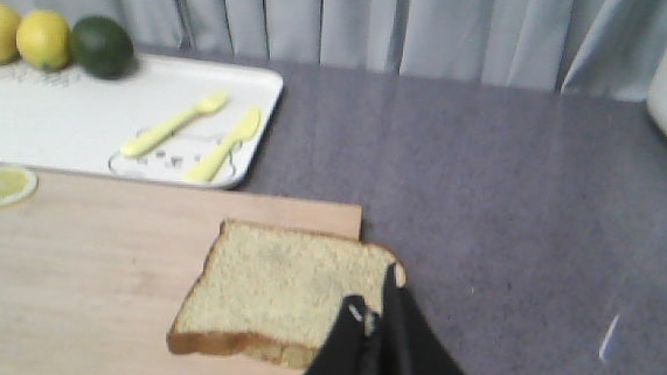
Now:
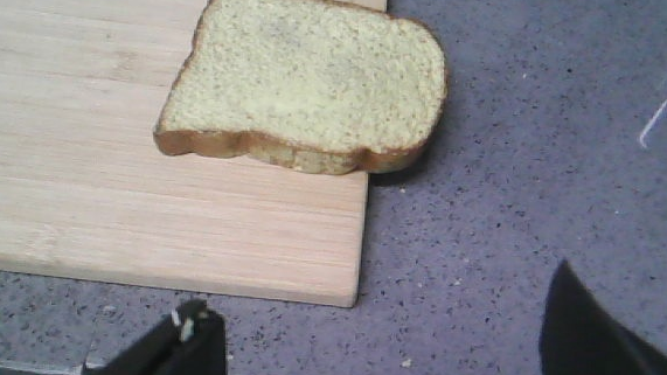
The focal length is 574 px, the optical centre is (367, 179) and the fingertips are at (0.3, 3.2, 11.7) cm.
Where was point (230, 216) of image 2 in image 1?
out of view
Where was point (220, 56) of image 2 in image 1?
[226, 274]
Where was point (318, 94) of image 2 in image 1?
[303, 302]
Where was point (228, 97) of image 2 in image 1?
[230, 306]
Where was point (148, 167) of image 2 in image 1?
[159, 364]
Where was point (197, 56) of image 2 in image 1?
[208, 274]
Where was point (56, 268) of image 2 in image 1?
out of view
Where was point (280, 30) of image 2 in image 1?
[275, 254]
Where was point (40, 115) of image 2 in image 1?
[71, 322]
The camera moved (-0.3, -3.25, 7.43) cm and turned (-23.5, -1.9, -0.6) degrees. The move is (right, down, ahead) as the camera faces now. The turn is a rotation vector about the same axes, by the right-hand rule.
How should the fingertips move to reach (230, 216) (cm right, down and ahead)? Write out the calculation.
Match in image 1: out of view, so can't triangulate
Depth ≈ 27.8 cm
Right of the camera = (x - centre x) * depth / focal length = (230 - 367) * 27.8 / 574 = -6.6 cm
Down from the camera = (y - centre y) * depth / focal length = (216 - 179) * 27.8 / 574 = 1.8 cm
Offset = (right, down, depth) - fingertips = (-6.6, 1.8, 27.8) - (0.3, 3.2, 11.7) = (-6.9, -1.4, 16.1) cm
Would the fingertips close on that exact spot? no
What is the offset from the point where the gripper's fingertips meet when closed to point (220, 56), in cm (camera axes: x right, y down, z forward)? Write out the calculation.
Match in image 1: (226, 274)
Lens distortion: small
Without the rotation = (226, 274) rotated by (23.5, 1.9, 0.6) degrees = (244, 34)
Parallax in x = 244 - 220 = 24 px
Pixels from centre = 244 - 367 = -123 px
Depth = (focal length * move right - pixels from centre * move ahead) / parallax = (574 * (-0.3) - (-123) * 7.43) / 24 = (-172.2 - (-913.89)) / 24 = 741.69 / 24 = 30.9 cm
Right of the camera = (x - centre x) * depth / focal length = (220 - 367) * 30.9 / 574 = -7.9 cm
Down from the camera = (y - centre y) * depth / focal length = (56 - 179) * 30.9 / 574 = -6.6 cm
Offset = (right, down, depth) - fingertips = (-7.9, -6.6, 30.9) - (0.3, 3.2, 11.7) = (-8.2, -9.8, 19.2) cm
Would the fingertips close on that exact spot? no
